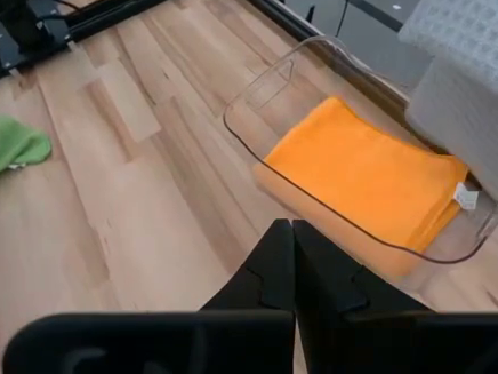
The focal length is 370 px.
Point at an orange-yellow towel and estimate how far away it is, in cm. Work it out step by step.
Pixel: (384, 181)
Edge pixels: (288, 133), (453, 216)
Apparent size = √((453 − 288)² + (216 − 133)²) = 185 px
Real size ≈ 20.2 cm
Distance = focal length × real size / apparent size = 370 × 20.2 / 185 = 40.4 cm
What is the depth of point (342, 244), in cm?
38.4
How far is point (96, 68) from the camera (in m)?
0.628
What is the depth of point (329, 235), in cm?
39.6
